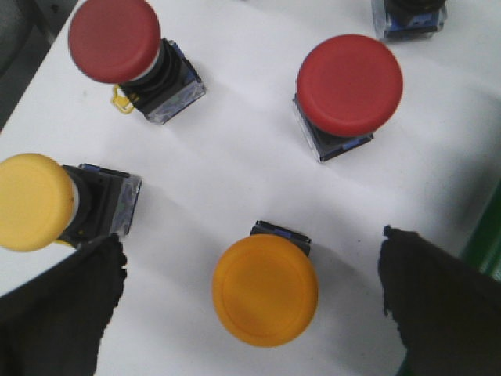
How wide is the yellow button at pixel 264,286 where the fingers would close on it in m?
0.04

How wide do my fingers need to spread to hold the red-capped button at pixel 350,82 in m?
0.04

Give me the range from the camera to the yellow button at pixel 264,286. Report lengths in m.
0.14

